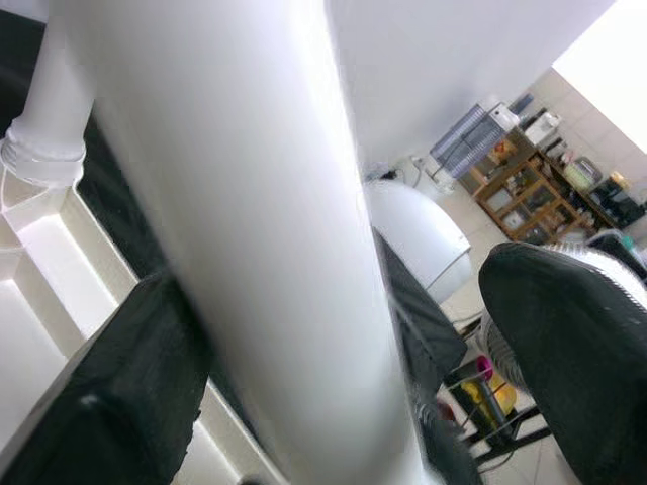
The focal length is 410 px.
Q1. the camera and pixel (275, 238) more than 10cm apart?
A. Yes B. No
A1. B

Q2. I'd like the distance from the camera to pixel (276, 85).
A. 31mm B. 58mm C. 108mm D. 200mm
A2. B

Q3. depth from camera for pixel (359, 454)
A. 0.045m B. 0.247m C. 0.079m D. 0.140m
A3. C

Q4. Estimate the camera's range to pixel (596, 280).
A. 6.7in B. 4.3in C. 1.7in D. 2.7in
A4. D

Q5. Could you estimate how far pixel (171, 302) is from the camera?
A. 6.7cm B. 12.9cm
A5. A

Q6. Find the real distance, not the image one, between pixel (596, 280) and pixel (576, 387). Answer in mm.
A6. 18mm

